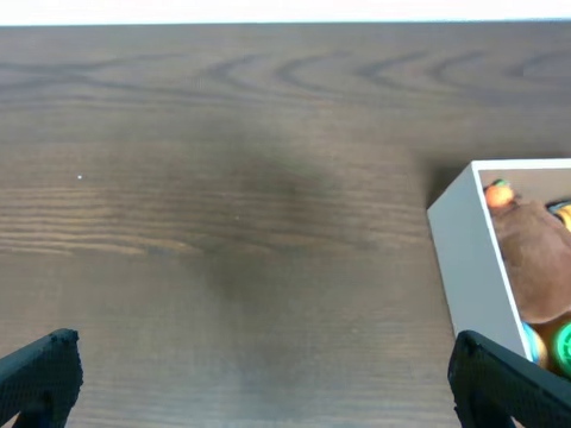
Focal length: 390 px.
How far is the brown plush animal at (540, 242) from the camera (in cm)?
32.9
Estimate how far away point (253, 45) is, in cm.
53.2
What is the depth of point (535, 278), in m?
0.312
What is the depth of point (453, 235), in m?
0.364
